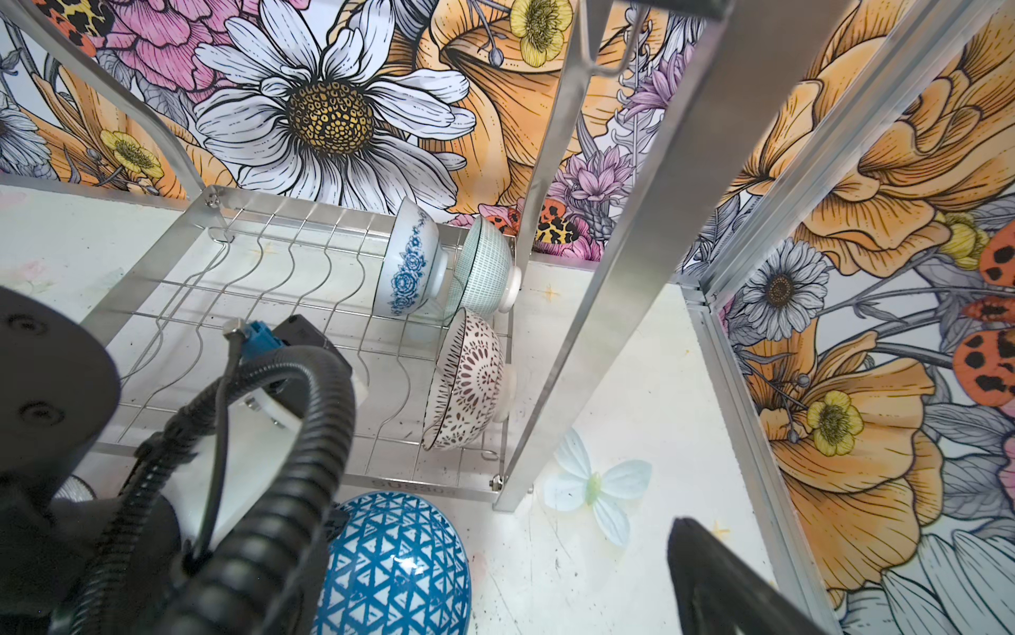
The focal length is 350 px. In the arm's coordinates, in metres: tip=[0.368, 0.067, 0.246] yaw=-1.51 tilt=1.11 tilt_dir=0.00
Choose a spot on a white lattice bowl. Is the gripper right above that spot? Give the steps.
White lattice bowl: at (470, 398)
Where the gripper would land: (462, 585)
Error right in the picture ≈ -0.002 m
Error up in the picture ≈ 0.101 m
Picture right, in the arm's axes = (cos(yaw), sin(yaw)) = (cos(-1.51), sin(-1.51)) = (0.061, -0.998)
Picture up, in the arm's axes = (-sin(yaw), cos(yaw)) = (0.998, 0.061)
Move = error right × picture right + error up × picture up = -0.002 × (0.061, -0.998) + 0.101 × (0.998, 0.061) = (0.101, 0.008) m
New position = tip + move = (0.368, 0.067) + (0.101, 0.008) = (0.469, 0.075) m
Length of the move = √(0.101² + 0.008²) = 0.101 m
Lined up (within 0.02 m)? 0.101 ≥ 0.02, so no
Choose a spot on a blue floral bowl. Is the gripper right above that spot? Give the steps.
Blue floral bowl: at (414, 265)
Where the gripper would land: (462, 585)
Error right in the picture ≈ -0.058 m
Error up in the picture ≈ 0.227 m
Picture right, in the arm's axes = (cos(yaw), sin(yaw)) = (cos(-1.51), sin(-1.51)) = (0.061, -0.998)
Picture up, in the arm's axes = (-sin(yaw), cos(yaw)) = (0.998, 0.061)
Move = error right × picture right + error up × picture up = -0.058 × (0.061, -0.998) + 0.227 × (0.998, 0.061) = (0.223, 0.072) m
New position = tip + move = (0.368, 0.067) + (0.223, 0.072) = (0.591, 0.139) m
Length of the move = √(0.223² + 0.072²) = 0.234 m
Lined up (within 0.02 m)? 0.234 ≥ 0.02, so no
